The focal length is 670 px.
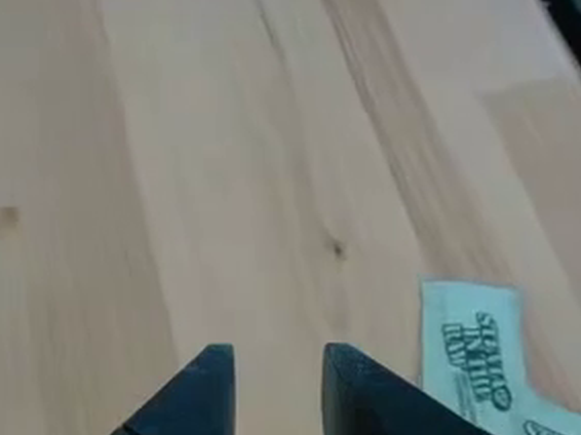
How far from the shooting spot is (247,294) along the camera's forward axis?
0.234 meters

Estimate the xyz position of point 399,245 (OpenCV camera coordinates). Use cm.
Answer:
(3.8, 1.0, 24.9)

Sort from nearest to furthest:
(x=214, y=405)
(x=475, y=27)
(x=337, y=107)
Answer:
(x=214, y=405), (x=337, y=107), (x=475, y=27)

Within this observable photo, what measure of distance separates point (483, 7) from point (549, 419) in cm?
17.7

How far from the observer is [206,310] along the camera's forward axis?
9.02 inches

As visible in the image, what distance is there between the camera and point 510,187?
0.265m

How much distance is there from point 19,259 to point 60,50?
97mm

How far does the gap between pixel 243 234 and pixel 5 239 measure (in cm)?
8.8

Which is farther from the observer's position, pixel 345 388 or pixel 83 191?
pixel 83 191

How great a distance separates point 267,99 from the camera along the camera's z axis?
0.896 feet

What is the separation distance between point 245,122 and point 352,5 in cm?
7.7

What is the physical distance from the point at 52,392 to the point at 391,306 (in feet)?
0.392

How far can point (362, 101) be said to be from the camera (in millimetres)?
278

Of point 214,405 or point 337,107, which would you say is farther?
point 337,107

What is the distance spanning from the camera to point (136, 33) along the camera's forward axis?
283mm

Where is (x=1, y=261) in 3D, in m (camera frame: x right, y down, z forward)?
(-0.105, 0.016, 0.228)

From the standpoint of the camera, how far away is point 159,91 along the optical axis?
0.270 m

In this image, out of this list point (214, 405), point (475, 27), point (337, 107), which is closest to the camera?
point (214, 405)

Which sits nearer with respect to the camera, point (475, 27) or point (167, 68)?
point (167, 68)

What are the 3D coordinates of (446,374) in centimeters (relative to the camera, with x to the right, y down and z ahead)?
(5.1, 5.2, 22.7)

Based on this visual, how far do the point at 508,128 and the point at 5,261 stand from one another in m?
0.200

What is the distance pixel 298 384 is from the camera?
22.1 cm

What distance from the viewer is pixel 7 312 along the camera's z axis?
0.722 ft
